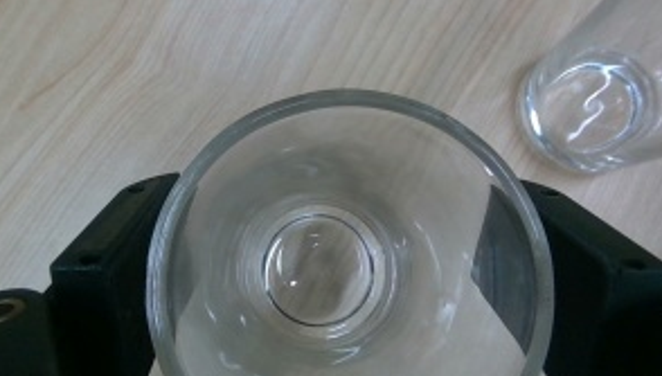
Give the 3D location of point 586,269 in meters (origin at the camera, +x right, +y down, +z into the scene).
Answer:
(0.038, 0.012, 0.077)

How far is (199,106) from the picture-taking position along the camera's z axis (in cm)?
22.0

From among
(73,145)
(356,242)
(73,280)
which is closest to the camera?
(73,280)

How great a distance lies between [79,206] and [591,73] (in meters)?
0.209

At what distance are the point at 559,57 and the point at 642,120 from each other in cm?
4.2

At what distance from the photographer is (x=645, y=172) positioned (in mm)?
223

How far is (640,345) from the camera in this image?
0.247 feet

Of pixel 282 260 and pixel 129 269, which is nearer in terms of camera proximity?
pixel 129 269

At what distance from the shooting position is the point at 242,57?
0.736 feet

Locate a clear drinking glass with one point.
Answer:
[343,181]

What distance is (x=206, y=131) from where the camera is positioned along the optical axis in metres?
0.219

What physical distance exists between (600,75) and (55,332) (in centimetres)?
17.0

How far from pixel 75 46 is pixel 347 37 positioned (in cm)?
12.9

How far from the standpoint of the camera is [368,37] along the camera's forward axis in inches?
8.97

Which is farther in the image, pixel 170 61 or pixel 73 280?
pixel 170 61

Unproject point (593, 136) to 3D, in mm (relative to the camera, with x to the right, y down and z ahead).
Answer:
(94, -19, 185)

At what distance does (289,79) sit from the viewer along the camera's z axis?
0.733ft

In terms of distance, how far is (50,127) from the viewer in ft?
0.711
